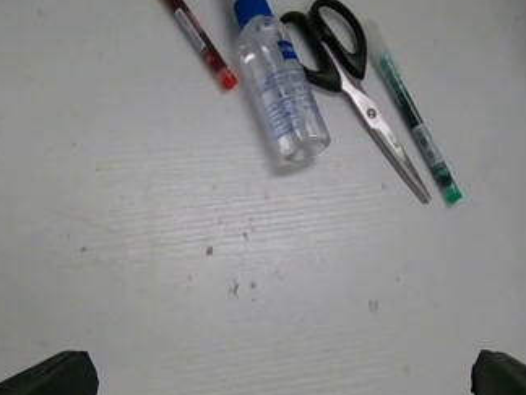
Question: To move the green pen at [380, 57] farther from the middle of the picture, which way would it have to go, right or left?
(A) right (B) left
Answer: A

Question: From the camera's view, would pushing the red pen at [200, 46] on its left side make it slide toward the black-handled scissors?
(A) yes (B) no
Answer: A

Question: Turn the picture a full 360 degrees. Is the black-handled scissors now to the right or left of the red pen at [200, 46]?
(A) right (B) left
Answer: A

Question: Hand placement for shoving the green pen at [380, 57] toward the gripper: right or left side of it, from the camera's view?
(A) left (B) right
Answer: B

